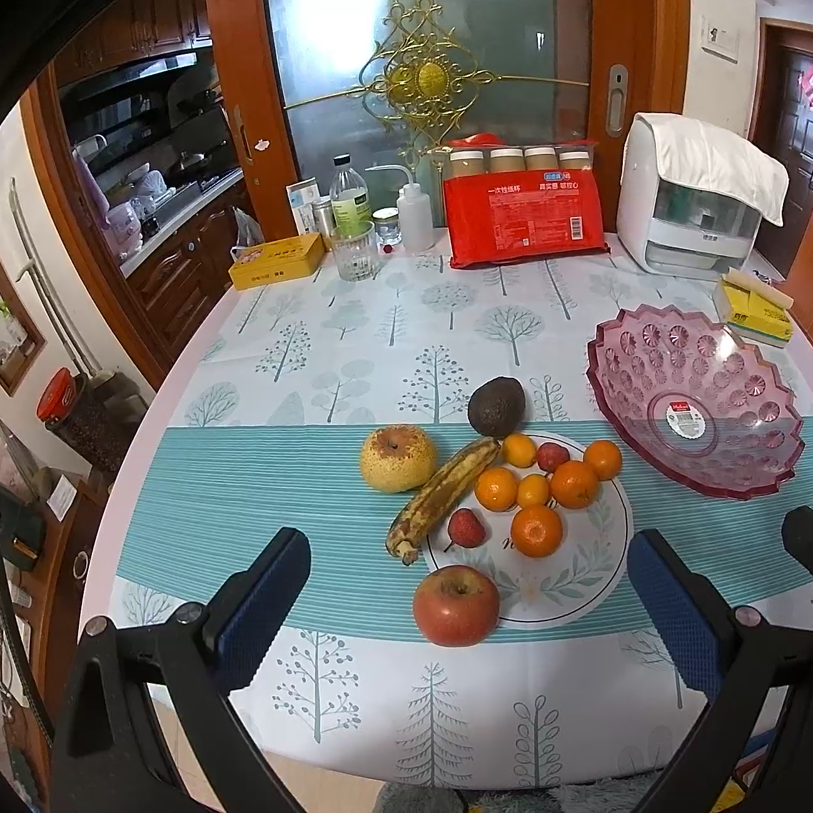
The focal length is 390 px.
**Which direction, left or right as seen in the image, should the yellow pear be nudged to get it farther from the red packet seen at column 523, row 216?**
Left

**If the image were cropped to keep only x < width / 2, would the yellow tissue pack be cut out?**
Yes

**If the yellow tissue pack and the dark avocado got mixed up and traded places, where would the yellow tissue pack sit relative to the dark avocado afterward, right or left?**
Left

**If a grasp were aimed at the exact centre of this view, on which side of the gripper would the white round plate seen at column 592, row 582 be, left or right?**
Right

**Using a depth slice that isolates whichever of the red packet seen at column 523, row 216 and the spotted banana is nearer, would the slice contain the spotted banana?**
Yes

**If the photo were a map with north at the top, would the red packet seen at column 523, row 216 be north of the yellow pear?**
Yes

